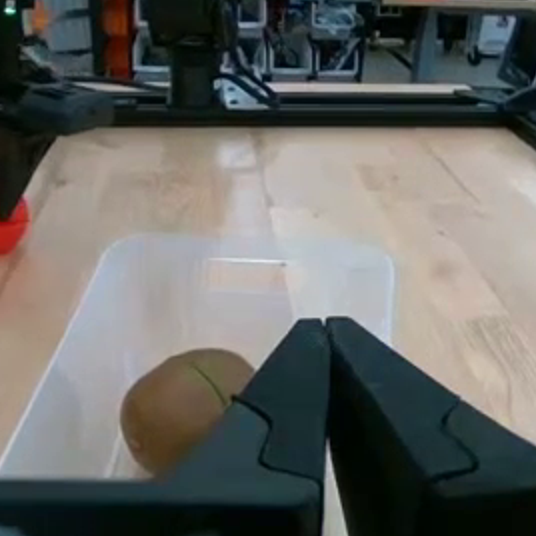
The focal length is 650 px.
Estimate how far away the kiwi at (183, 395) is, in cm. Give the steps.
True size: about 6.2 cm
Edge pixels: (131, 448), (228, 351)
Size in the image = sqrt((228 - 131)^2 + (448 - 351)^2) = 137 px
Distance = focal length * true size / size in the image = 650 * 6.2 / 137 = 29.4 cm
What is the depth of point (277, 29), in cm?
224.8
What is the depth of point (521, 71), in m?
2.86
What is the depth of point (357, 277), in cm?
45.6
